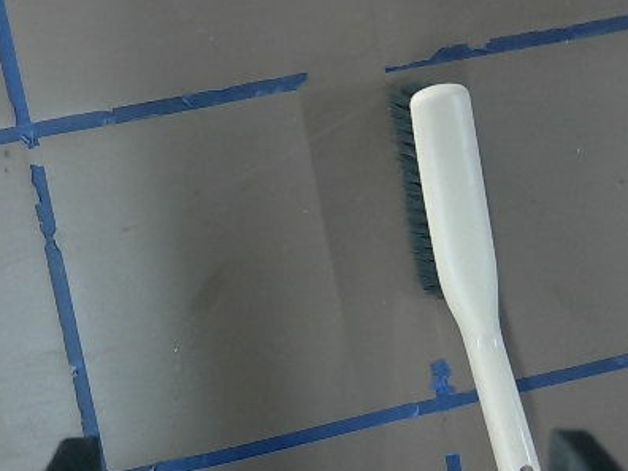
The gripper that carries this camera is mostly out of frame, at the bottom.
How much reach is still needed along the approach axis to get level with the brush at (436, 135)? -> approximately 294 millimetres
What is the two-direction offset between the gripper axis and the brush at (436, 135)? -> right 91 millimetres; up 58 millimetres
